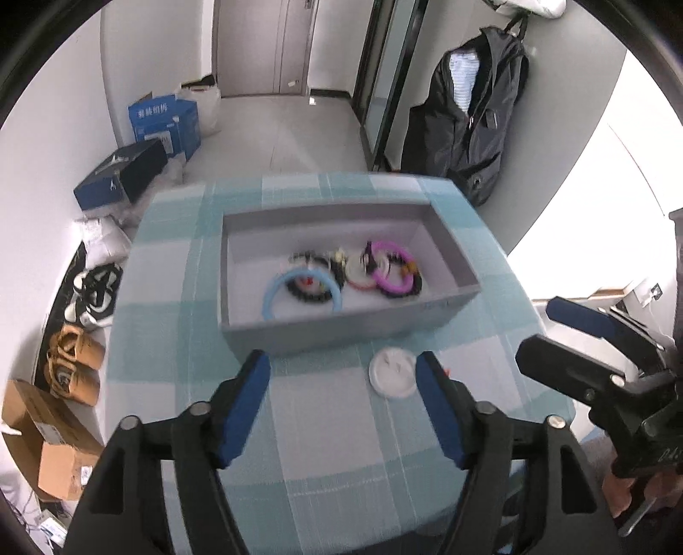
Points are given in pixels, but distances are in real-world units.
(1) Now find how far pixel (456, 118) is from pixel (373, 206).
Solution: ~34.1 centimeters
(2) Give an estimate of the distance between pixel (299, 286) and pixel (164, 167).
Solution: ~102.4 centimeters
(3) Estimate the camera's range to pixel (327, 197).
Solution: ~29.8 centimeters
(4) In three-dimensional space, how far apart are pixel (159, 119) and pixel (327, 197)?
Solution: ~116.7 centimeters
